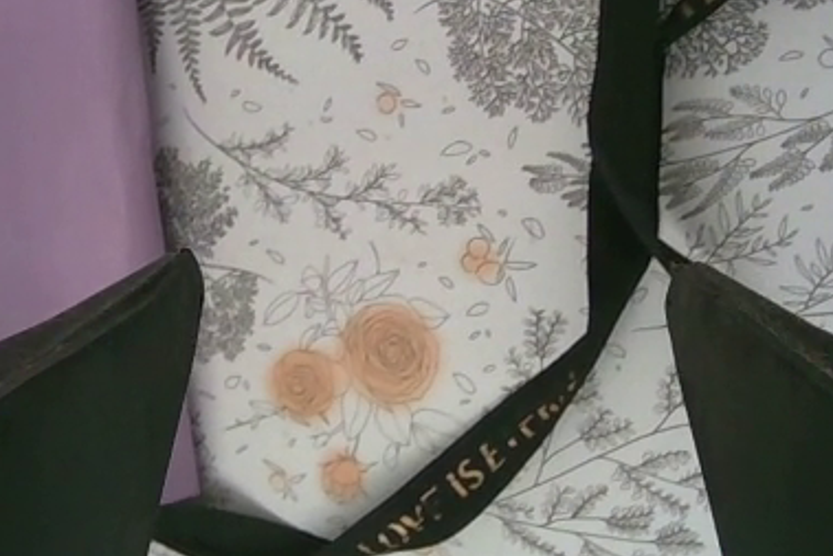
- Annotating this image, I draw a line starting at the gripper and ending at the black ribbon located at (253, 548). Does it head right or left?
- left
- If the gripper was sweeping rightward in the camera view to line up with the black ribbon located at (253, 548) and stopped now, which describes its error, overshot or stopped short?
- overshot
